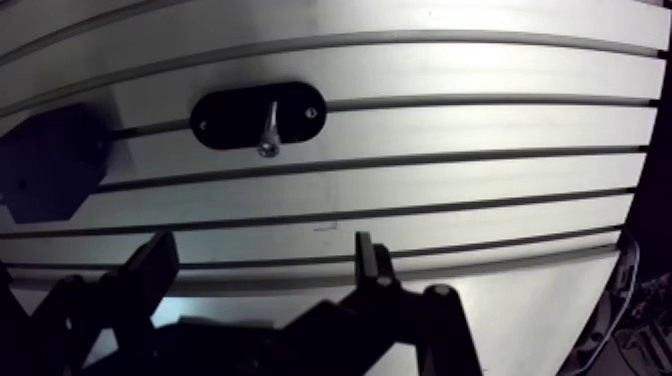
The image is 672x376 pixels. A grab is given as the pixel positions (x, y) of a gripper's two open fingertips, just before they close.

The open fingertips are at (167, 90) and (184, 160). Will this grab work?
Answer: No

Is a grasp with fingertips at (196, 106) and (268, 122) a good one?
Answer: No

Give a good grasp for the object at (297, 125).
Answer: [[273, 82], [275, 166]]

